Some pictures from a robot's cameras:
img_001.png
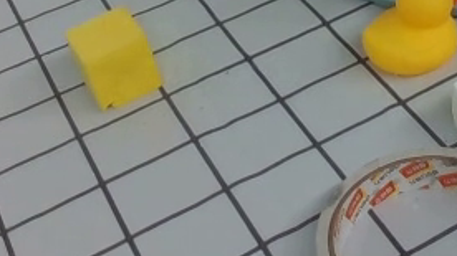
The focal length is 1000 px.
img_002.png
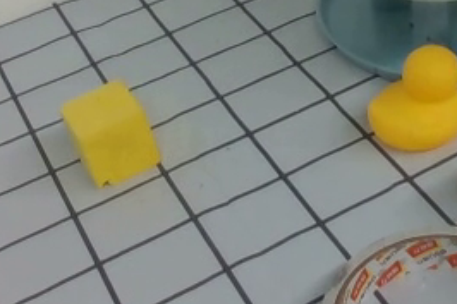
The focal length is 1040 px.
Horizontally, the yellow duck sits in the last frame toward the right.
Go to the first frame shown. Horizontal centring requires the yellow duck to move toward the left.
